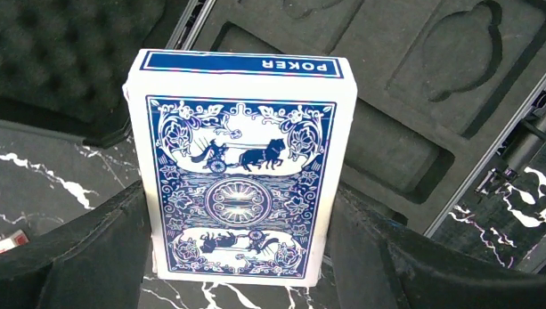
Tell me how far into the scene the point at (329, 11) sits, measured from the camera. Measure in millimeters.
245 millimeters
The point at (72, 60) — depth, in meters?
0.219 meters
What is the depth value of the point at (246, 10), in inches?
9.2 inches
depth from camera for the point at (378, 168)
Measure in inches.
11.1 inches
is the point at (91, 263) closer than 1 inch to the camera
No
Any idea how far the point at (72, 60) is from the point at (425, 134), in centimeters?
22.4 centimeters
